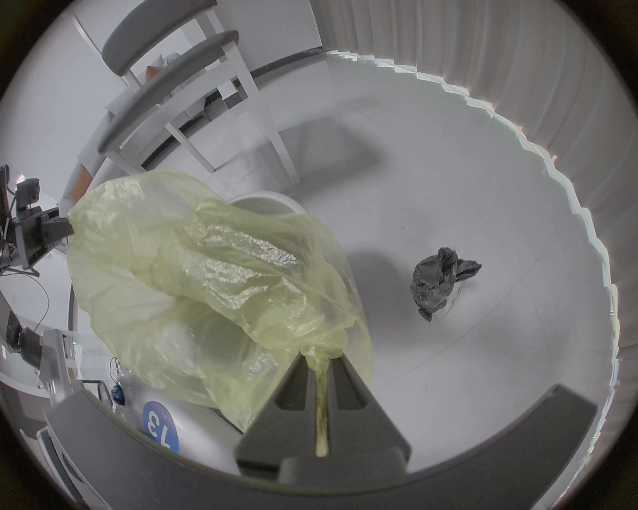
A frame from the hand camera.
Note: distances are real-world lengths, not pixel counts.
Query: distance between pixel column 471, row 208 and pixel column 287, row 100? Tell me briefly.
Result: Just about 108.8 centimetres.
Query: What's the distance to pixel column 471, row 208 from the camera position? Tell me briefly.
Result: 37.3 centimetres or so.
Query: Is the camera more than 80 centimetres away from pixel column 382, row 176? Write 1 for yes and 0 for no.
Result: 0
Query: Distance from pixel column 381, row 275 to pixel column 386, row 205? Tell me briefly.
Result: Roughly 19.2 centimetres.
